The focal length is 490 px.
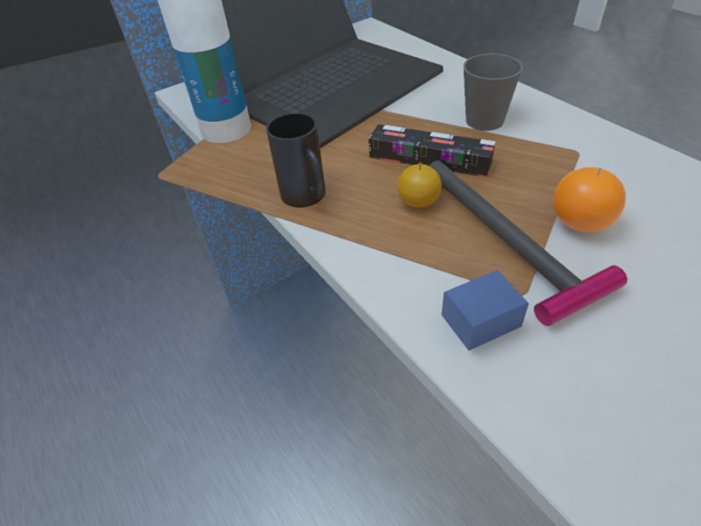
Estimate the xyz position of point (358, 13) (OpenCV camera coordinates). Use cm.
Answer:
(2.0, -59.9, 117.4)

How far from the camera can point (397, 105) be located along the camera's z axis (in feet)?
2.91

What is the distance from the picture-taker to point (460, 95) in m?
0.90

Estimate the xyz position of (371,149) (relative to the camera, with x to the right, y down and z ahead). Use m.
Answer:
(0.033, -0.177, 0.761)

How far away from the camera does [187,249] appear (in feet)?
5.56

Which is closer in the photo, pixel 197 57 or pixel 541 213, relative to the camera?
pixel 541 213

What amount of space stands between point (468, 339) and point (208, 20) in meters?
0.57

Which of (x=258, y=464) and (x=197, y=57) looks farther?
(x=258, y=464)

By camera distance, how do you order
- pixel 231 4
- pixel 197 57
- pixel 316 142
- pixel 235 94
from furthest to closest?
pixel 231 4, pixel 235 94, pixel 197 57, pixel 316 142

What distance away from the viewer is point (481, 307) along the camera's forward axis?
1.658ft

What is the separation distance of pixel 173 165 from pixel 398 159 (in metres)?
0.37

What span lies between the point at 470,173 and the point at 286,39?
1.634 feet

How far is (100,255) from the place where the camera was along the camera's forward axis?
1702mm

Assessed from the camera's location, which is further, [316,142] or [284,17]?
[284,17]

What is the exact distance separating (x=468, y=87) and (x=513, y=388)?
0.49 metres

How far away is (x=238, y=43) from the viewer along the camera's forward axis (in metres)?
0.91

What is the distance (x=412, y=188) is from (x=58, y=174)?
1963 millimetres

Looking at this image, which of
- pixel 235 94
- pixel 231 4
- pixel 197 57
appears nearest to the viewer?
pixel 197 57

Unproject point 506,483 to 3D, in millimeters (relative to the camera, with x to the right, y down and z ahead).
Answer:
(350, 493, 1093)

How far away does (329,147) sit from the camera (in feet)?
2.63

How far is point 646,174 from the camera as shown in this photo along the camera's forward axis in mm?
704

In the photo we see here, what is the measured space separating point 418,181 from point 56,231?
1.66 m

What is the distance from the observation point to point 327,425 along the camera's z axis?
3.987 ft
